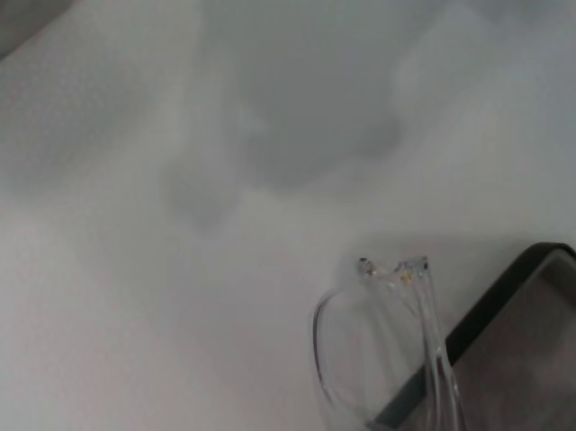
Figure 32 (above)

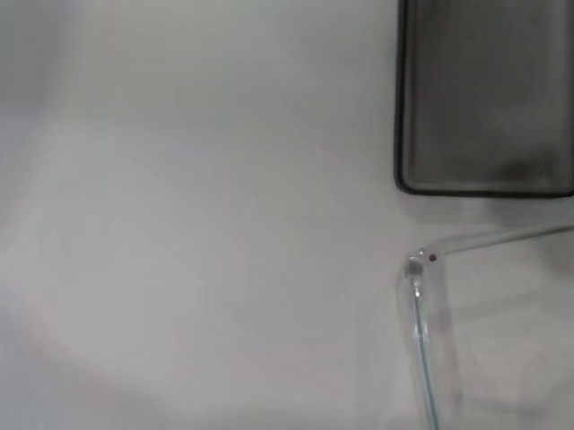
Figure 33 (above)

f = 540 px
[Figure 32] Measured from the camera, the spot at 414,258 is 23.3 cm away.
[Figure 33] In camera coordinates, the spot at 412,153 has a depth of 22.6 cm.
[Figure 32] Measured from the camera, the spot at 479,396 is 23.2 cm away.
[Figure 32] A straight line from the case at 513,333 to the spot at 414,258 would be 5.3 cm long.
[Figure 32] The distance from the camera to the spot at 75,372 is 20.9 cm.
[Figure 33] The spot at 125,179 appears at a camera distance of 23.6 cm.
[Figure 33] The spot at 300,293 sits 22.9 cm from the camera.
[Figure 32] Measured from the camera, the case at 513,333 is 23.4 cm away.
